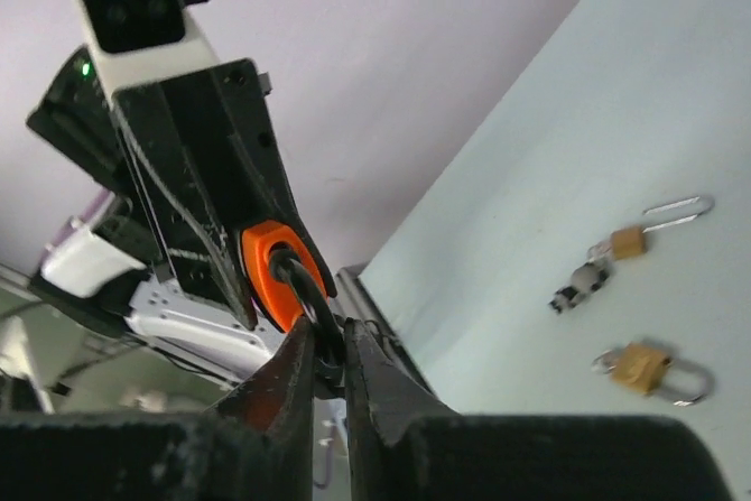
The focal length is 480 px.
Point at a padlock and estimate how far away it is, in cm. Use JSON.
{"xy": [638, 364], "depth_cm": 37.9}
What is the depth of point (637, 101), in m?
0.54
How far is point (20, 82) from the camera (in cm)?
65.0
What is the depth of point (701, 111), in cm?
46.3
